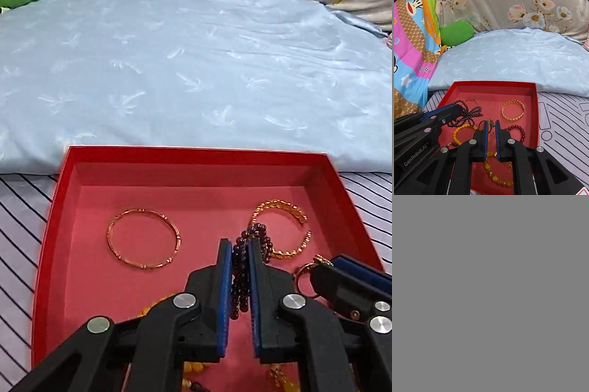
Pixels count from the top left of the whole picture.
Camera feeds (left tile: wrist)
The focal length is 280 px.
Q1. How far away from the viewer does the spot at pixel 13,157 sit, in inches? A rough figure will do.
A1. The camera sees the spot at pixel 13,157 at a depth of 9 inches.

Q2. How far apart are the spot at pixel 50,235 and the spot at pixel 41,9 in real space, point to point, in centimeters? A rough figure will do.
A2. The distance separating the spot at pixel 50,235 and the spot at pixel 41,9 is roughly 60 centimeters.

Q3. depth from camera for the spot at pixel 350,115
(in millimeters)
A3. From the lens, the spot at pixel 350,115 is about 339 millimeters away.

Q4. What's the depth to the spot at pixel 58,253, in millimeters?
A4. The spot at pixel 58,253 sits 187 millimeters from the camera.

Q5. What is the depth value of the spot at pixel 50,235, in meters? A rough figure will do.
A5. The spot at pixel 50,235 sits 0.18 meters from the camera.

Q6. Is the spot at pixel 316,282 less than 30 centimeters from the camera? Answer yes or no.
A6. yes

